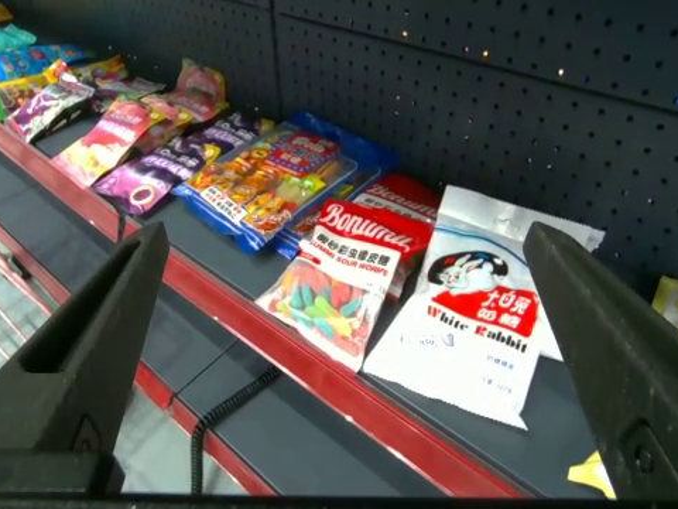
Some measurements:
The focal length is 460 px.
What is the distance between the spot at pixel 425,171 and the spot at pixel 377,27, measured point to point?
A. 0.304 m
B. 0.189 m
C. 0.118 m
B
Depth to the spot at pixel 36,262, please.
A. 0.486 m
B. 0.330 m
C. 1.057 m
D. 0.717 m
C
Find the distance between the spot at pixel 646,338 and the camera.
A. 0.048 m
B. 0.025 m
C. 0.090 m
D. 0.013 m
C
